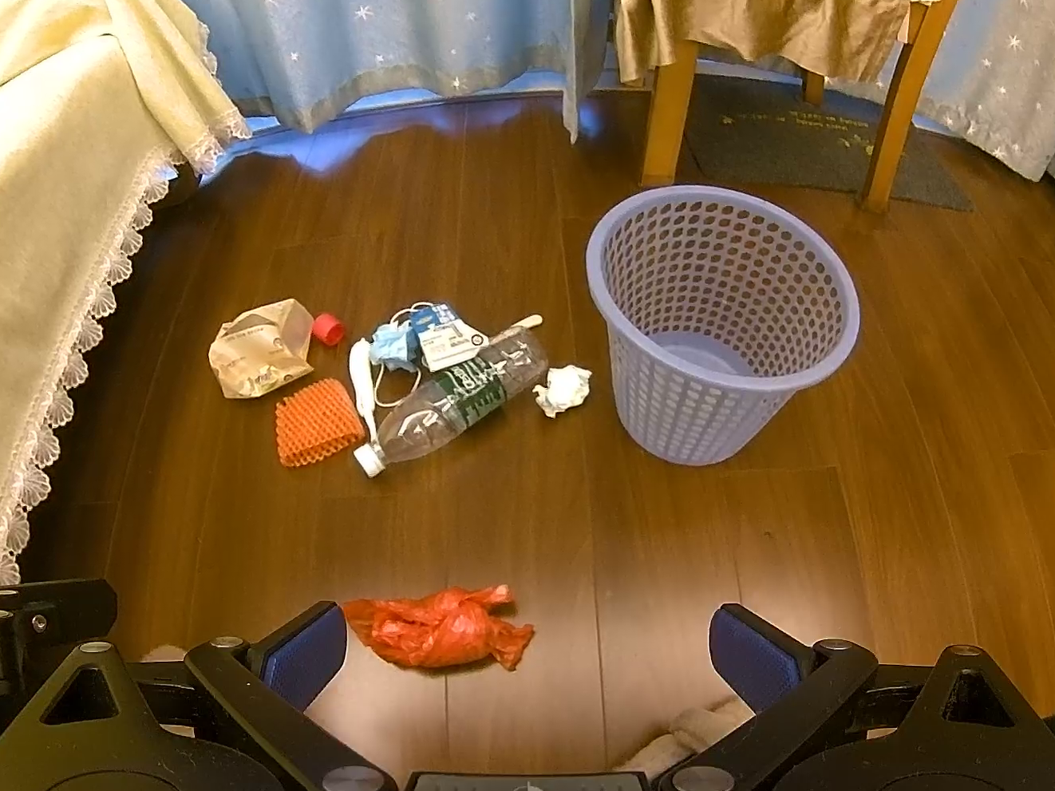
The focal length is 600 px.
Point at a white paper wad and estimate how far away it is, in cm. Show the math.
Pixel: (563, 389)
Edge pixels: (535, 401), (591, 374)
Apparent span = √((591 − 535)² + (401 − 374)²) = 62 px
Physical span ≈ 6.8 cm
Depth = focal length × physical span ÷ apparent span = 600 × 6.8 ÷ 62 = 65.8 cm
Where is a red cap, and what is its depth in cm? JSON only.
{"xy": [328, 328], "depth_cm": 68.3}
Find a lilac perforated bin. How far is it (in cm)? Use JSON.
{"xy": [721, 325], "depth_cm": 60.8}
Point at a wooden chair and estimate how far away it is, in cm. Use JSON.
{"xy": [784, 34], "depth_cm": 53.6}
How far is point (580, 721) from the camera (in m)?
0.51
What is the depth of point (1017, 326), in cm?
69.2
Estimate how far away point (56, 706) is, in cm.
6.1
